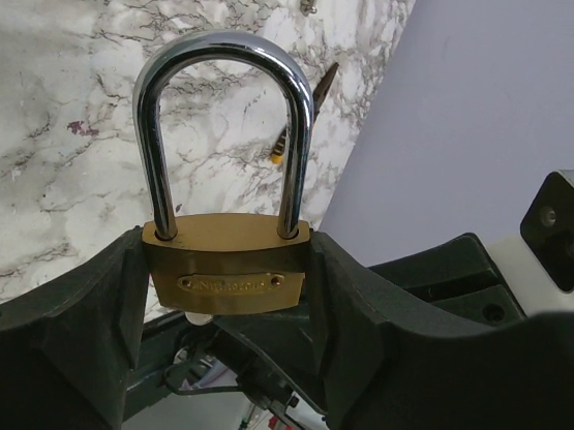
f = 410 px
| the brass padlock @ (220, 264) measured width | 46mm |
| range to the brass padlock @ (220, 264) | 129mm |
